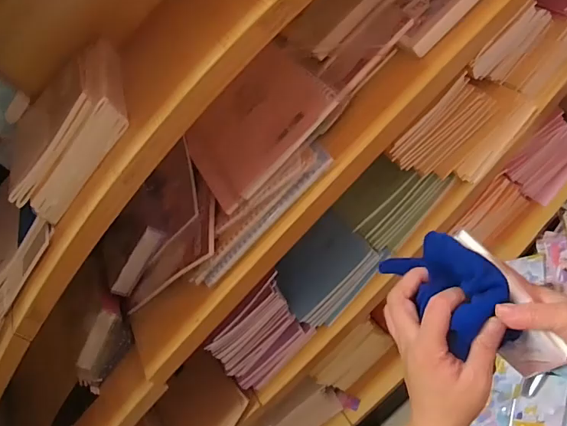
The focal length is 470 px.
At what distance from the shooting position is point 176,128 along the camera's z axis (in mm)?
392

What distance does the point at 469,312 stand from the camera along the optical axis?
323mm

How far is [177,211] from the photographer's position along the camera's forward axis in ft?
2.00

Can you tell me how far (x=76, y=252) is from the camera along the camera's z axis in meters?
0.43

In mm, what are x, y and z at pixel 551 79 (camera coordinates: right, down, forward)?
(393, -194, 596)

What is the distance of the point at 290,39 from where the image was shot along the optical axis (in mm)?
591

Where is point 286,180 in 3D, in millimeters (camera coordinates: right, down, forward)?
(4, -35, 521)

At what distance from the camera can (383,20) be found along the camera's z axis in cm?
53.8

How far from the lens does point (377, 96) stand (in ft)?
1.67

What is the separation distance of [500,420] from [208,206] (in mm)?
613

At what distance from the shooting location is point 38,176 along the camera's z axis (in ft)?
1.40

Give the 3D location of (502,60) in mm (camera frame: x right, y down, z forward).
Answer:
(317, -222, 609)

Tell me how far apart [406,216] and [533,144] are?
0.31 meters

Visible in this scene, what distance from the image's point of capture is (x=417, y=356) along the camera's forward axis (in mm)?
330
